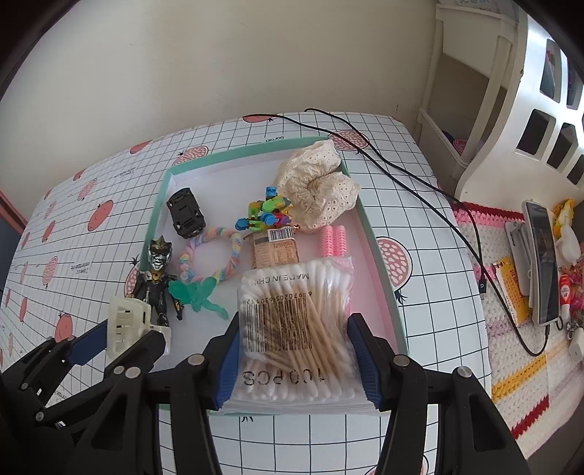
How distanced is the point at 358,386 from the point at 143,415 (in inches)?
3.36

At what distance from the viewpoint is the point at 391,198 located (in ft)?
0.811

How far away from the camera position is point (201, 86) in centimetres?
35.0

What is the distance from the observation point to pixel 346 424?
142 millimetres

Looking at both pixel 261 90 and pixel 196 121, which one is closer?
pixel 261 90

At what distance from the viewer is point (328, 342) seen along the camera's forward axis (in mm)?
95

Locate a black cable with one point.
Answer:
[425, 183]

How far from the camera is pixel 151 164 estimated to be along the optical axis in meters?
0.329

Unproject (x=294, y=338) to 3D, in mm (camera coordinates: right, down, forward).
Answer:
(-1, 36, 98)

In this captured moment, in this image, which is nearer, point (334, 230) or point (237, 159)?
point (334, 230)

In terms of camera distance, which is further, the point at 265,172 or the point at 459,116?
the point at 459,116

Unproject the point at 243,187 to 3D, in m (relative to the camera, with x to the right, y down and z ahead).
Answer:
(-0.066, -0.088, 0.263)

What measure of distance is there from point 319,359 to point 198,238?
188 mm

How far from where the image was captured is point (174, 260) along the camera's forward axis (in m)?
0.220

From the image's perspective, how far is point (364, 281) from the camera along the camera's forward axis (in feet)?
0.635

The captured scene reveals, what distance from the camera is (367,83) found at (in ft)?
1.147

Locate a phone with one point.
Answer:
(540,263)

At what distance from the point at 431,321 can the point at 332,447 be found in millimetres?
142

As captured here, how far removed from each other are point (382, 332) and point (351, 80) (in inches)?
18.45
